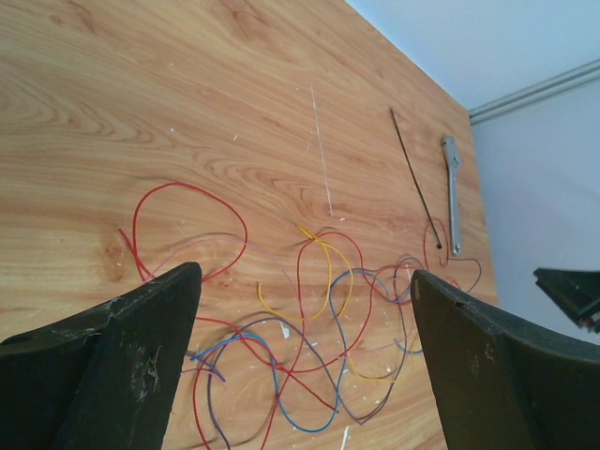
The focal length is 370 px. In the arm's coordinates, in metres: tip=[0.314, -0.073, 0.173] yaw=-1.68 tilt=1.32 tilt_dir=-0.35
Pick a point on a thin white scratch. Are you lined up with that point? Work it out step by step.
Thin white scratch: pixel (311, 83)
Spot straight below the gripper: (150, 307)
Offset right in the picture ≈ 0.150 m
Offset up in the picture ≈ 0.290 m
Picture right, in the arm's axes = (cos(yaw), sin(yaw)) = (cos(-1.68), sin(-1.68)) = (-0.109, -0.994)
Picture up, in the arm's axes = (-sin(yaw), cos(yaw)) = (0.994, -0.109)
Move = offset right × picture right + offset up × picture up = 0.150 × (-0.109, -0.994) + 0.290 × (0.994, -0.109) = (0.272, -0.181) m
Target = tip + move = (0.314, -0.073) + (0.272, -0.181) = (0.586, -0.254) m
Distance to move = √(0.272² + (-0.181)²) = 0.327 m
Lined up (within 0.02 m)? 0.327 ≥ 0.02, so no
